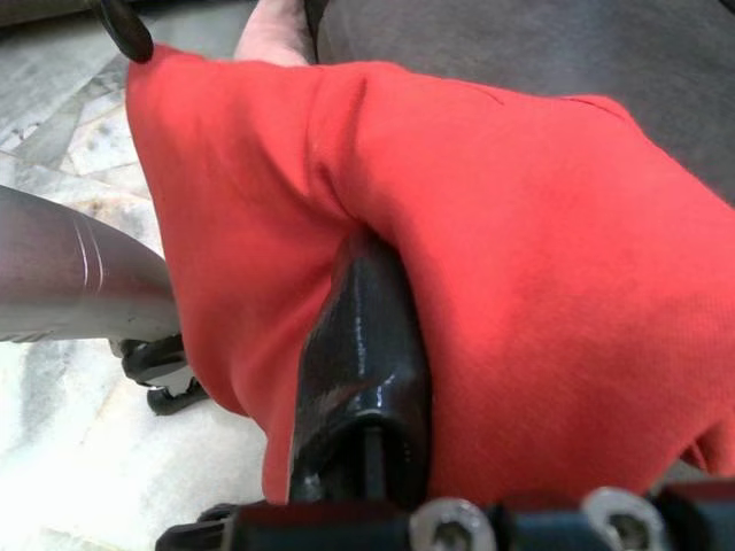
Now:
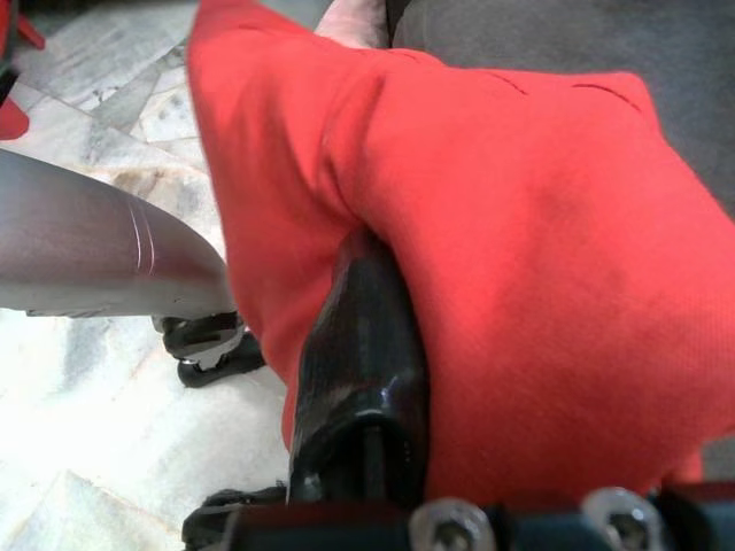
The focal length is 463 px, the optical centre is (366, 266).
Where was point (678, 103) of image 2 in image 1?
[588, 67]
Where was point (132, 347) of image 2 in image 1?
[94, 385]
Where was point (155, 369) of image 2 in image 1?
[122, 403]
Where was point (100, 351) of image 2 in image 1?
[59, 396]
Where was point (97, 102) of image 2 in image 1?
[18, 141]
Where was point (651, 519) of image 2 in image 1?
on the gripper
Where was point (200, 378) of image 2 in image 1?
[171, 404]
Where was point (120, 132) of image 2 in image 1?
[47, 169]
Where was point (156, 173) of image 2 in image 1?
[94, 205]
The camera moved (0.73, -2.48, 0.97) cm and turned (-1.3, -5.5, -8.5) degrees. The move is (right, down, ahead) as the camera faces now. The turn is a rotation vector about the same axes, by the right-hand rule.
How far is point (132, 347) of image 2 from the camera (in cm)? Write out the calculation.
In image 1: (94, 385)
Lens distortion: small
With the camera's turn undone = (94, 385) rotated by (1.3, 5.5, 8.5) degrees = (139, 332)
Parallax in y = 332 - 347 = -15 px
Pixels from centre = 332 - 266 = 66 px
Depth = (focal length * move down - pixels from centre * move ahead) / parallax = (463 * (-2.48) - 66 * 0.97) / (-15) = (-1148.24 - 64.02) / (-15) = -1212.26 / (-15) = 80.8 cm
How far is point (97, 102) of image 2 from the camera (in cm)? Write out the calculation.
In image 1: (18, 141)
Lens distortion: small
With the camera's turn undone = (18, 141) rotated by (1.3, 5.5, 8.5) degrees = (102, 93)
Parallax in y = 93 - 102 = -9 px, too small to triangulate
Depth by eye: about 110.8 cm
